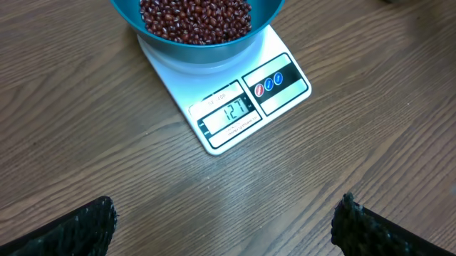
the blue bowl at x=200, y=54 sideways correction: left: 2.5 cm
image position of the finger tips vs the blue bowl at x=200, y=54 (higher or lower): lower
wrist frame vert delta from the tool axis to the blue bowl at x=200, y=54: up: 4.1 cm
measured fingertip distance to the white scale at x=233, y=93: 18.8 cm
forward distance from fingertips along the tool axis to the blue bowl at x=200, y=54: 14.2 cm
